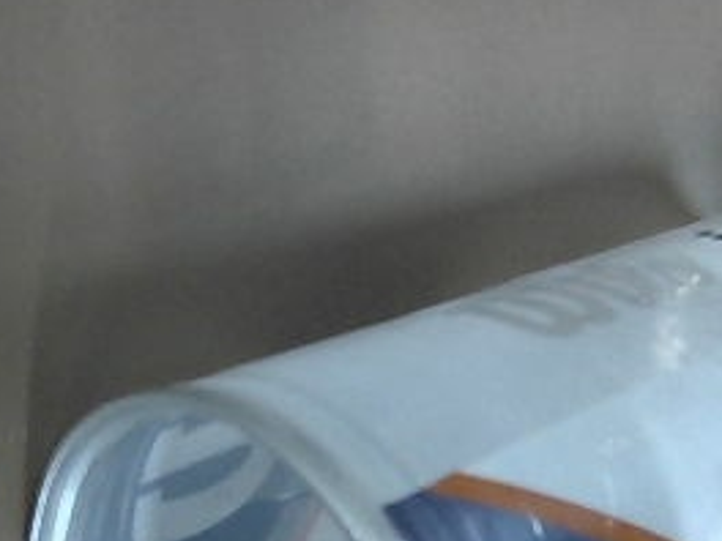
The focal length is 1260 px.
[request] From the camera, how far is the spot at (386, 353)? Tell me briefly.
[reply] Around 0.157 meters.
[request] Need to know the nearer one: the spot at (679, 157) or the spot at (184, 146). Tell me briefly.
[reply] The spot at (184, 146) is in front.
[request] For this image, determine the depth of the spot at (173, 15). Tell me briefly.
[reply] Roughly 0.176 meters.
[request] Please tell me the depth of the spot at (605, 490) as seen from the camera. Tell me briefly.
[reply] 0.153 meters or so.
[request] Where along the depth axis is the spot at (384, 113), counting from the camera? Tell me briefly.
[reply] It's 0.213 meters away.
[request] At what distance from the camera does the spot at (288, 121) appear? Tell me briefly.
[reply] It's about 0.196 meters away.
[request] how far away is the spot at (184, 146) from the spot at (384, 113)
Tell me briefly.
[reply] Straight line: 0.044 meters.
